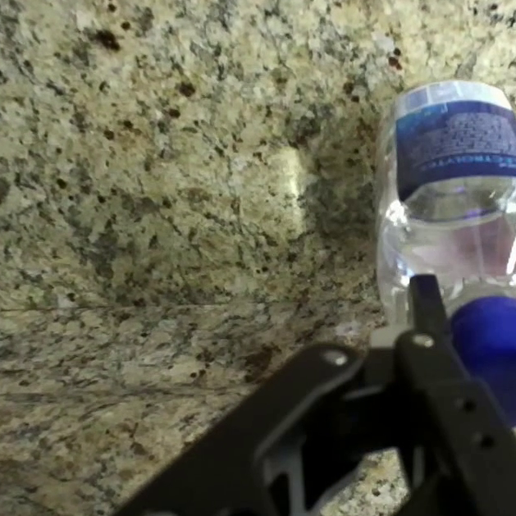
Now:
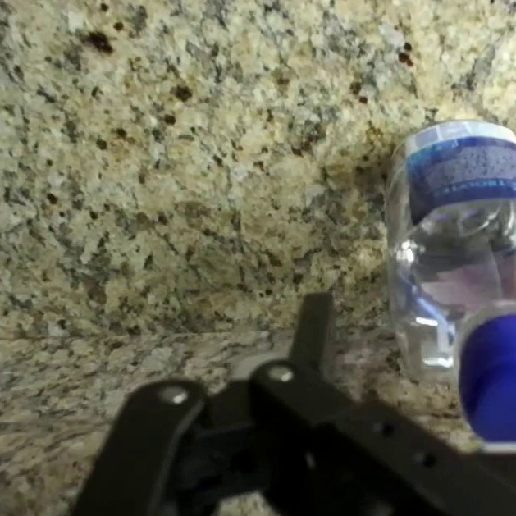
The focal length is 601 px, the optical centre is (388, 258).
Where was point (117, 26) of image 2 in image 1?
[124, 26]
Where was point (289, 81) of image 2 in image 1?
[287, 80]
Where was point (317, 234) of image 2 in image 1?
[310, 218]
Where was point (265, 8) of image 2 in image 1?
[265, 13]
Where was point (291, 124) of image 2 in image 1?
[288, 119]
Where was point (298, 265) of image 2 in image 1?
[292, 245]
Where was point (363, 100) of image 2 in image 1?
[355, 99]
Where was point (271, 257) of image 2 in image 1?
[268, 238]
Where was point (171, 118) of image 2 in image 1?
[176, 112]
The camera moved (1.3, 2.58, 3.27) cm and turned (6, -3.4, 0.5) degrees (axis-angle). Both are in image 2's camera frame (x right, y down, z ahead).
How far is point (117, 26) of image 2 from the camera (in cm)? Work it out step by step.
Match in image 1: (124, 26)
Lens distortion: small
Without the rotation = (124, 26) rotated by (-6, 3.4, -0.5) degrees = (172, 102)
Parallax in y = 102 - 26 = 76 px
Pixels from centre = 102 - 258 = -156 px
Depth = (focal length * move down - pixels from centre * move ahead) / parallax = (601 * 2.58 - (-156) * 3.27) / 76 = (1550.58 - (-510.12)) / 76 = 2060.7 / 76 = 27.1 cm
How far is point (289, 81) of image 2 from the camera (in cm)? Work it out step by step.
Match in image 1: (287, 80)
Lens distortion: small
Without the rotation = (287, 80) rotated by (-6, 3.4, -0.5) degrees = (324, 148)
Parallax in y = 148 - 81 = 67 px
Pixels from centre = 148 - 258 = -110 px
Depth = (focal length * move down - pixels from centre * move ahead) / parallax = (601 * 2.58 - (-110) * 3.27) / 67 = (1550.58 - (-359.7)) / 67 = 1910.28 / 67 = 28.5 cm
